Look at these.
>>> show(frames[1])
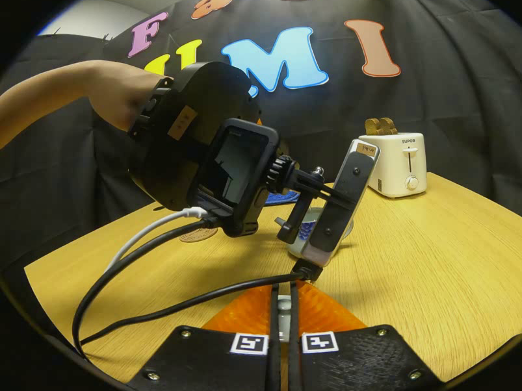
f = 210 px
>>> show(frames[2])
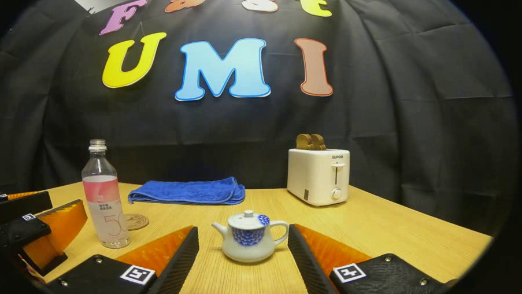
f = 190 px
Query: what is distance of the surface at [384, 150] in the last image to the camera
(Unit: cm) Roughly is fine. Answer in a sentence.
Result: The camera is 72 cm from the surface at [384, 150] in the last image.
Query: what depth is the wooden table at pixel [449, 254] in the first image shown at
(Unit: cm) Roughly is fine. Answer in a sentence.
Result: It's about 18 cm away.
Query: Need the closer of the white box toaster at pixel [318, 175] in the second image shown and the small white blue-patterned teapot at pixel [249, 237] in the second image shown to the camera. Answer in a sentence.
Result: The small white blue-patterned teapot sits closer.
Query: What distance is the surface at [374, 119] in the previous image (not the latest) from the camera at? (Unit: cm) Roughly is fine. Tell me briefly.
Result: About 46 cm from the camera.
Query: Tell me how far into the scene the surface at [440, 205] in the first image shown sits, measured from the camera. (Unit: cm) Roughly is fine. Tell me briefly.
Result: 32 cm, roughly.
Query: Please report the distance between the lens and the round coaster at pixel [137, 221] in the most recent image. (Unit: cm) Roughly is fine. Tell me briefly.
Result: Approximately 30 cm.
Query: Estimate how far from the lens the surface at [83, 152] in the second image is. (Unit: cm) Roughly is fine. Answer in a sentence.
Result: I'd estimate 53 cm.
